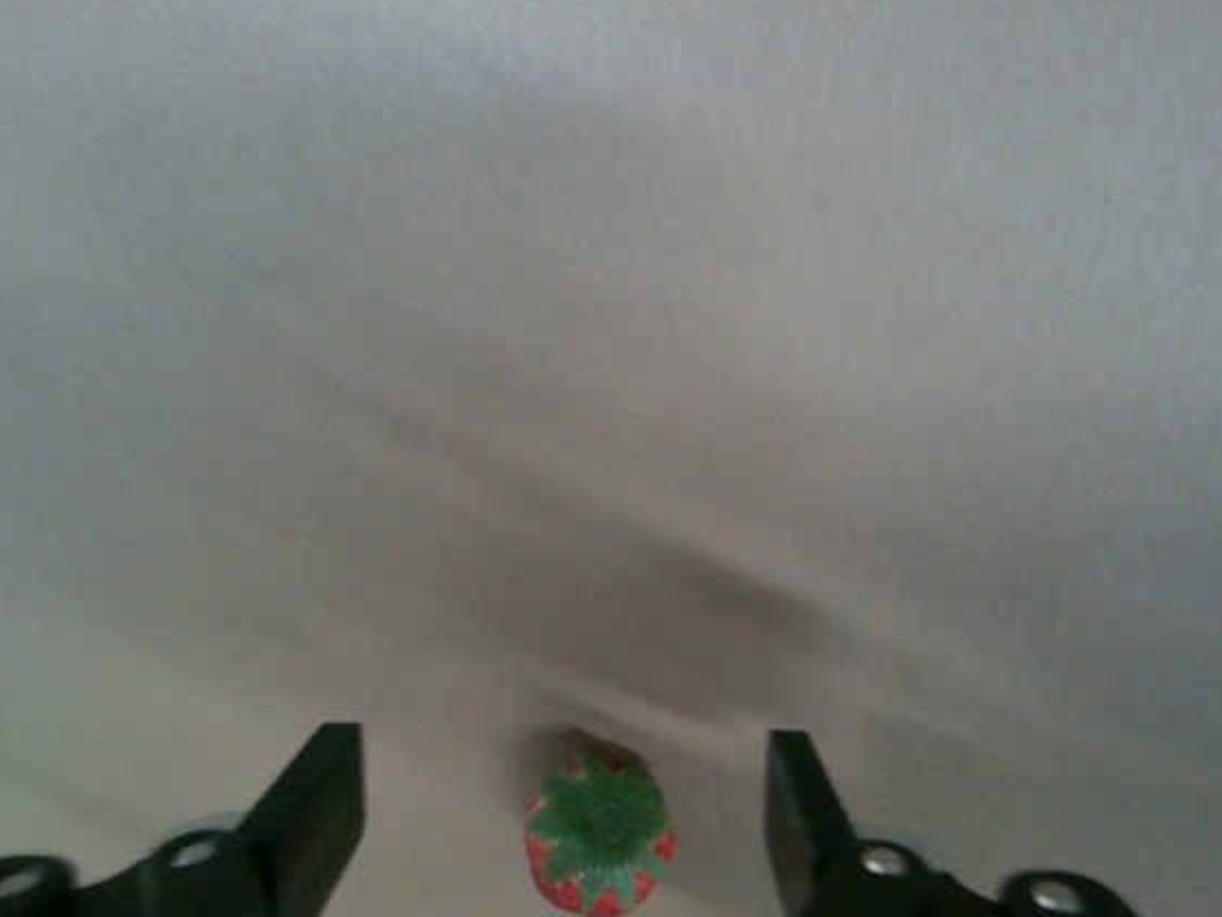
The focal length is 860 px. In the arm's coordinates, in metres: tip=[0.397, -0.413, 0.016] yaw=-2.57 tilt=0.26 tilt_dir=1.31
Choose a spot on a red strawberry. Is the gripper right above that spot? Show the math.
Red strawberry: at (598, 834)
Spot straight below the gripper: (589, 730)
Offset right in the image ≈ 0.005 m
Offset up in the image ≈ -0.012 m
Image right, in the arm's axes = (cos(yaw), sin(yaw)) = (cos(-2.57), sin(-2.57)) = (-0.841, -0.541)
Image up, in the arm's axes = (-sin(yaw), cos(yaw)) = (0.541, -0.841)
Move = offset right * image right + offset up * image up = 0.005 * (-0.841, -0.541) + (-0.012) * (0.541, -0.841) = (-0.011, 0.007) m
Target = tip + move = (0.397, -0.413) + (-0.011, 0.007) = (0.386, -0.406) m
Length of the move = sqrt((-0.011)^2 + 0.007^2) = 0.013 m
Lined up (within 0.02 m)? 0.013 < 0.02, so yes
